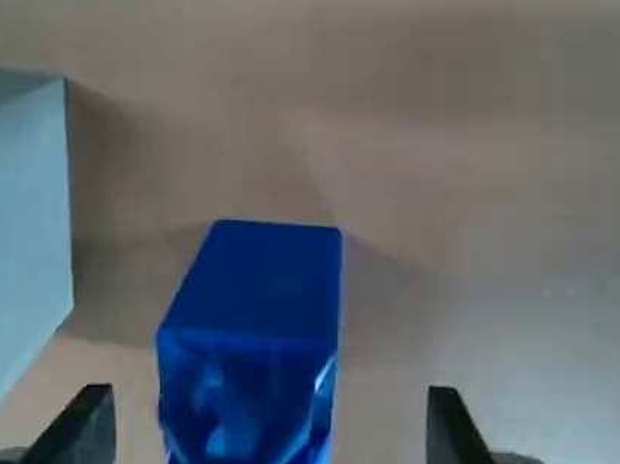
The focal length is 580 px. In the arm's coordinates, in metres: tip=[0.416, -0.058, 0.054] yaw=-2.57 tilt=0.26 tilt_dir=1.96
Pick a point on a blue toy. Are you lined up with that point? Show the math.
Blue toy: at (248, 360)
Spot straight below the gripper: (273, 398)
Error right in the picture ≈ -0.003 m
Error up in the picture ≈ 0.022 m
Picture right, in the arm's axes = (cos(yaw), sin(yaw)) = (cos(-2.57), sin(-2.57)) = (-0.841, -0.541)
Picture up, in the arm's axes = (-sin(yaw), cos(yaw)) = (0.541, -0.841)
Move = error right × picture right + error up × picture up = -0.003 × (-0.841, -0.541) + 0.022 × (0.541, -0.841) = (0.014, -0.017) m
New position = tip + move = (0.416, -0.058) + (0.014, -0.017) = (0.430, -0.075) m
Distance to move = √(0.014² + (-0.017)²) = 0.022 m
Lined up (within 0.02 m)? 0.022 ≥ 0.02, so no
